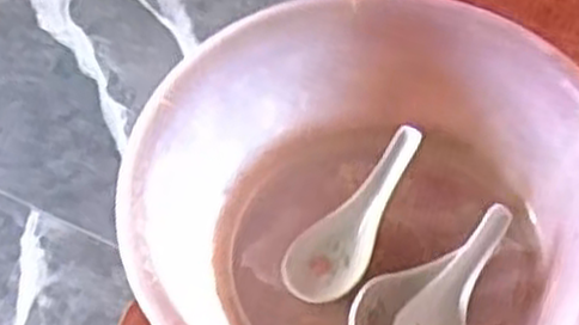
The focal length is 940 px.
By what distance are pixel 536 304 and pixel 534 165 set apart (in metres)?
0.09

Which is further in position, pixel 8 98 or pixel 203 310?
pixel 8 98

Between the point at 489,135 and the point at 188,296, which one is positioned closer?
the point at 188,296

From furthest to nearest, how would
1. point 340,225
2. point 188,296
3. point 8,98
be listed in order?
point 8,98 > point 340,225 > point 188,296

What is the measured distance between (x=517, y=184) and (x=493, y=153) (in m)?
0.03

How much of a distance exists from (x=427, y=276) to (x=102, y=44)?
35.63 inches

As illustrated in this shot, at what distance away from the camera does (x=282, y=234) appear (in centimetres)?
58.6

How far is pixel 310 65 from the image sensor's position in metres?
0.61

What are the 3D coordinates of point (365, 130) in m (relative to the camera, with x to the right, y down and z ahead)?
(0.051, -0.021, 0.624)

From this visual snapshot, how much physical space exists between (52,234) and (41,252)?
0.03 m

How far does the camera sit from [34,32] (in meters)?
1.38

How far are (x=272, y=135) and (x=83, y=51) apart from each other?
0.80 meters

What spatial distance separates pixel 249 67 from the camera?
0.58 meters

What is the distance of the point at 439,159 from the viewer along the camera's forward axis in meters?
0.62

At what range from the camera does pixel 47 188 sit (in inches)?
46.19

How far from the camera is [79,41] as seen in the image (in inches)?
53.66

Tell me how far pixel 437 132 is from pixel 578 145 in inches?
4.16

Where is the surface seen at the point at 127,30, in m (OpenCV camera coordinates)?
(-0.228, -0.186, 1.356)

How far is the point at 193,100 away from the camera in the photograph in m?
0.56

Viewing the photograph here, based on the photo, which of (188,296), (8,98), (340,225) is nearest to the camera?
(188,296)

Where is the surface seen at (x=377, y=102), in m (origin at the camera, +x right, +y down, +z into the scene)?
(0.059, -0.040, 0.622)

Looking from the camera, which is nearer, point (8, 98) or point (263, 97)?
point (263, 97)

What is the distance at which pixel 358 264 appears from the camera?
56.5 centimetres
